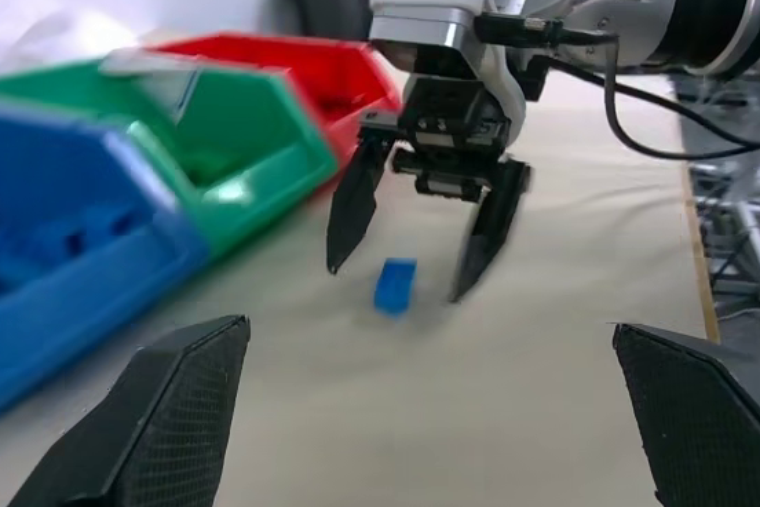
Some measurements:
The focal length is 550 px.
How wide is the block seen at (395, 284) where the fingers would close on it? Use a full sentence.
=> Side to side, the width of the block seen at (395, 284) is about 1.6 cm.
